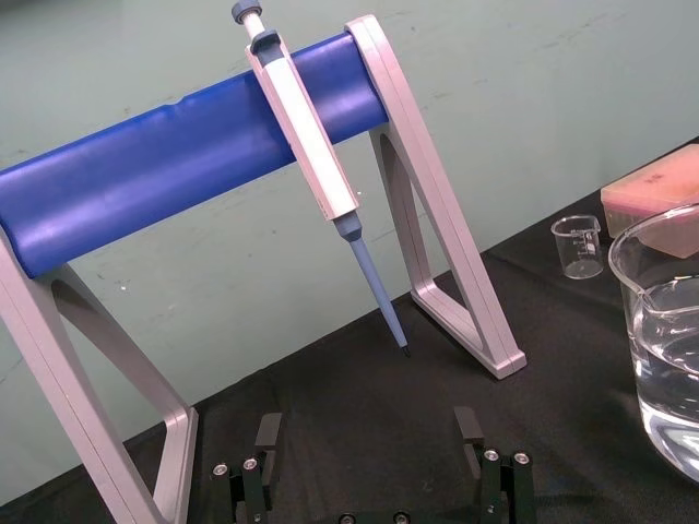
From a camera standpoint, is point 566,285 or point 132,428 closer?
point 566,285

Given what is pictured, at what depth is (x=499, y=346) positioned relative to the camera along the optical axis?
0.994 feet

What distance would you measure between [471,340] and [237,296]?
0.444 metres

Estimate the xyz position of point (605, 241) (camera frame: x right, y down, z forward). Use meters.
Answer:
(0.225, -0.018, 0.383)

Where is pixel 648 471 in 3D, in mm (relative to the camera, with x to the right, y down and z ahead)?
(147, 104, 213)

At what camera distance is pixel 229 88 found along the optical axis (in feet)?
0.911

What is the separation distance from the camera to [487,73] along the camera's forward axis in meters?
0.702

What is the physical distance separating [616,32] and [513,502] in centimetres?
88.8

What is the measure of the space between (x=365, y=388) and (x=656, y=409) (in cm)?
20.7

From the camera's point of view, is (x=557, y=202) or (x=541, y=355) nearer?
(x=541, y=355)

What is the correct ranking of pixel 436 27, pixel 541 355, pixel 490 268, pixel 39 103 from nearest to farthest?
pixel 541 355
pixel 490 268
pixel 39 103
pixel 436 27

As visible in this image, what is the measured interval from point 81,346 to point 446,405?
0.586 metres

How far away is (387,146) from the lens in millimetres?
335

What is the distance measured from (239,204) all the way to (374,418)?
1.376 feet

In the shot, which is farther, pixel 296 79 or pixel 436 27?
pixel 436 27

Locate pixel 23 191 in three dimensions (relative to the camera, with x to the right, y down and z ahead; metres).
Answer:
(-0.203, -0.044, 0.264)

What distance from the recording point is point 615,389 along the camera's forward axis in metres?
0.262

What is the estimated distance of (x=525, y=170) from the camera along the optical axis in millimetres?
791

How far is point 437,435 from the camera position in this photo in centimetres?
28.8

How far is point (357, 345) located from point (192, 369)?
411 mm

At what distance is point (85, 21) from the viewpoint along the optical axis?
518 mm

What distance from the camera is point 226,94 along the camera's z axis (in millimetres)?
278

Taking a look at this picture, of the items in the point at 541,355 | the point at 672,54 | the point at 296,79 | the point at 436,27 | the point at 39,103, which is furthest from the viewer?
the point at 672,54
